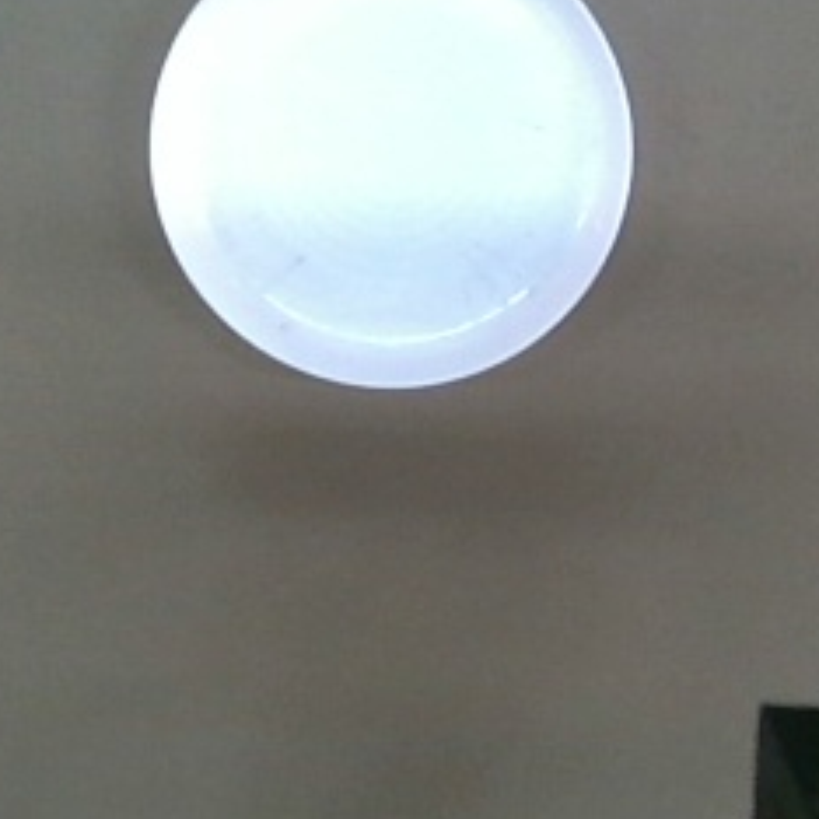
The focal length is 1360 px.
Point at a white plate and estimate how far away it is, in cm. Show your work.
Position in the image: (393, 113)
Opposite edges: (152, 148), (631, 148)
Span in pixels = 631 − 152 = 479 px
Physical span ≈ 18.5 cm
Depth = focal length × physical span / span in pixels = 1360 × 18.5 / 479 = 52.5 cm
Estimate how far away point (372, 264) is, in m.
0.544
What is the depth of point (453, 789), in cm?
58.2
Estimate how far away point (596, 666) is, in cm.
57.6
